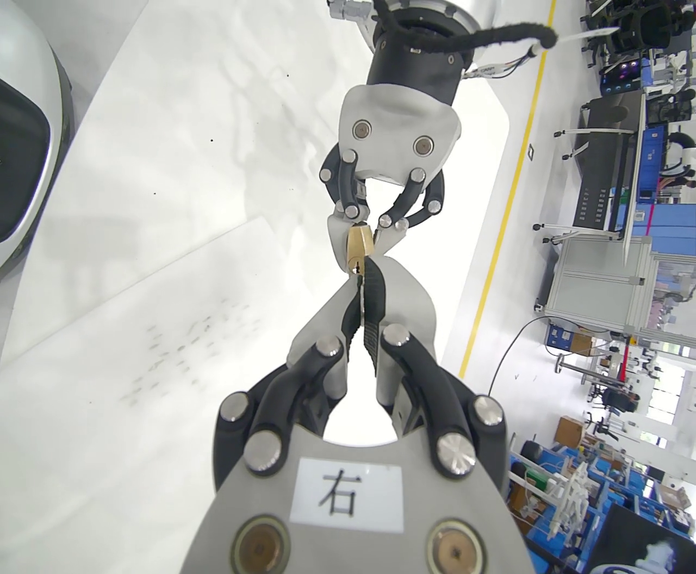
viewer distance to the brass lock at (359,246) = 19 cm
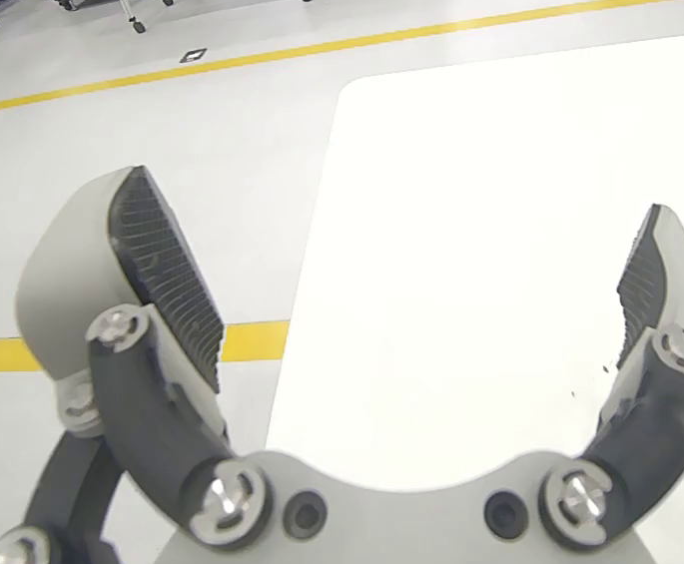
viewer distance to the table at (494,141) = 41 cm
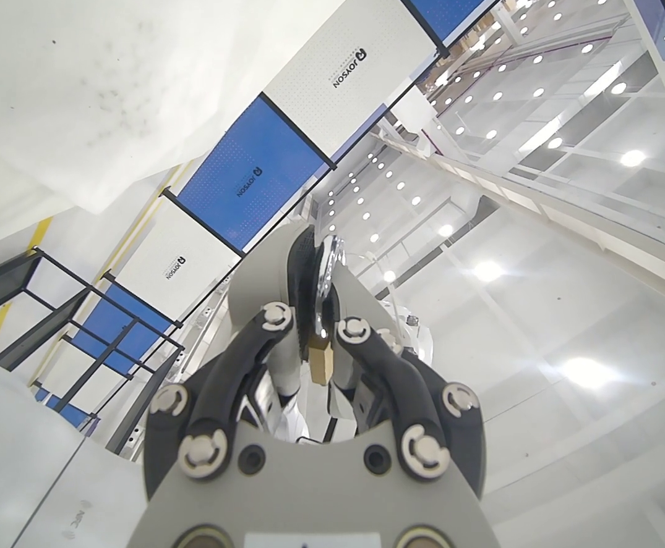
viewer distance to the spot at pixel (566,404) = 637 cm
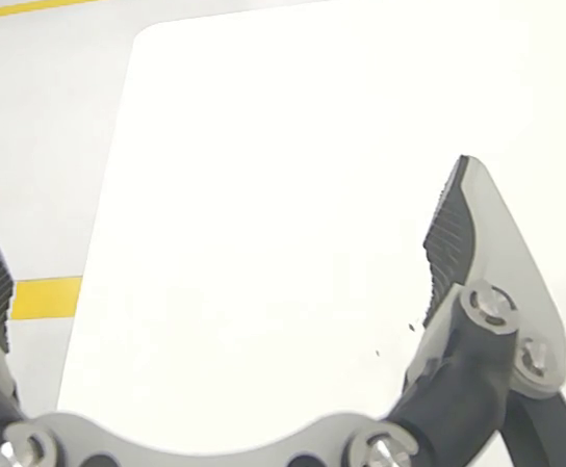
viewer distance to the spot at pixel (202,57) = 46 cm
